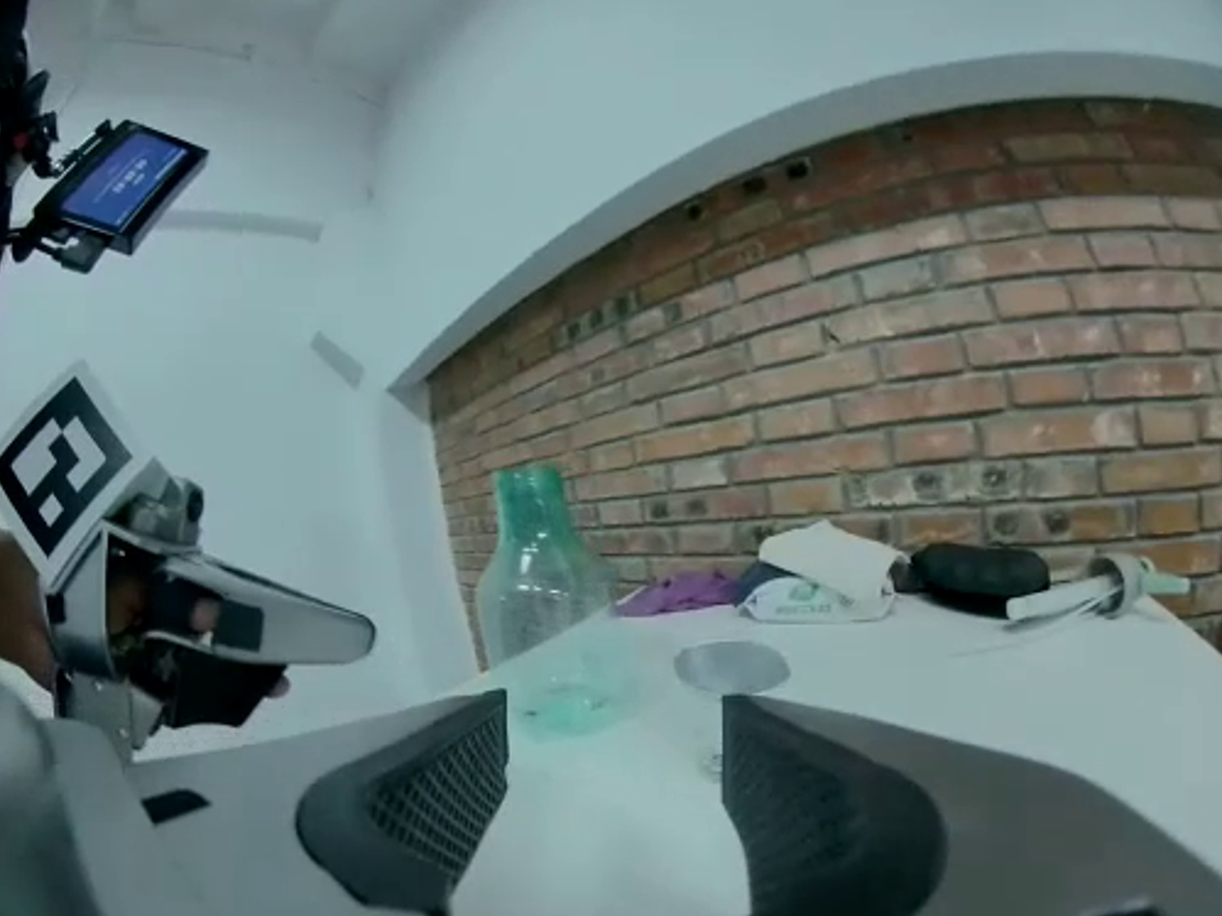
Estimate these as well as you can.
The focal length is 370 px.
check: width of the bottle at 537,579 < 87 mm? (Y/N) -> N
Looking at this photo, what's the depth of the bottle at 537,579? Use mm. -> 295 mm
